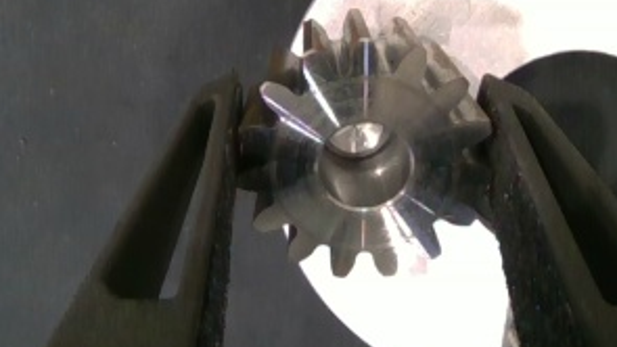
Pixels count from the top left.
| the smaller gear @ column 362, row 151 depth estimate | 11 centimetres |
| the surface at column 143, row 329 depth estimate | 7 centimetres |
| the surface at column 302, row 84 depth estimate | 11 centimetres |
| the surface at column 17, row 78 depth estimate | 16 centimetres |
